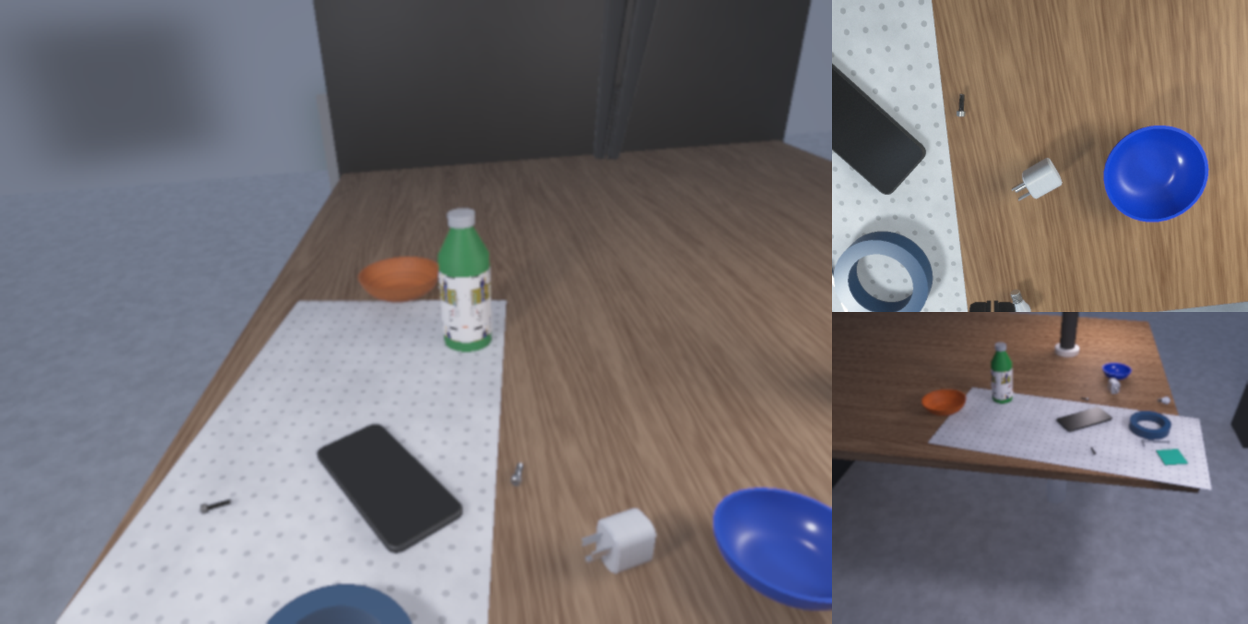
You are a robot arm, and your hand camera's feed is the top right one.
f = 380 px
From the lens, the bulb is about 42.5 cm away.
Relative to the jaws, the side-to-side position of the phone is 14.5 cm to the left.
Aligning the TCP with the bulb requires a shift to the right.
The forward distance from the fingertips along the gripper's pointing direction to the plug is 23.9 cm.
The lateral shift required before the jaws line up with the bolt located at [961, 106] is 3.1 cm to the left.
